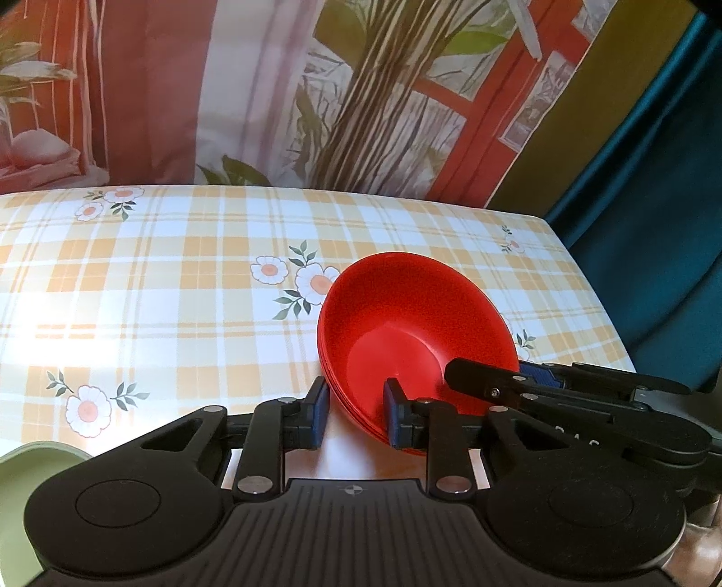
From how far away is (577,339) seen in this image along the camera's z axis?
314mm

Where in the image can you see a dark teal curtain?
(654, 225)

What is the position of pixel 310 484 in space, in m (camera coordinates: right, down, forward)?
(-0.009, 0.036, 0.061)

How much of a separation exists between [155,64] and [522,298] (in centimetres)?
43.4

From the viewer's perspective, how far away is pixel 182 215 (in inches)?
9.52

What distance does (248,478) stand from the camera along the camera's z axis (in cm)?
6.2

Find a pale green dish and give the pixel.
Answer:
(22, 487)

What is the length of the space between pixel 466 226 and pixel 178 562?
38.6cm

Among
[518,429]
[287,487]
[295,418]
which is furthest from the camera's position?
[295,418]

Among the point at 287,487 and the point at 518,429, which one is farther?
the point at 518,429

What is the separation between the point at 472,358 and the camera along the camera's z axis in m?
0.200

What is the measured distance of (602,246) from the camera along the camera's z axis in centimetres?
42.3

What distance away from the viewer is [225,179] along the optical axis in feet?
1.155

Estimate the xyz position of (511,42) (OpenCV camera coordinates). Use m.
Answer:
(0.169, -0.282, 0.248)

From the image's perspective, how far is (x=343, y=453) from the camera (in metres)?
0.180

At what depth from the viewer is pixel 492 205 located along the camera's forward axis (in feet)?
1.586

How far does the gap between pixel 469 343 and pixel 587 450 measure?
0.143m

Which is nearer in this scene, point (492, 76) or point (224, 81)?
point (224, 81)

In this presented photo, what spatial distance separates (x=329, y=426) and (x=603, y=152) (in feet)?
2.132
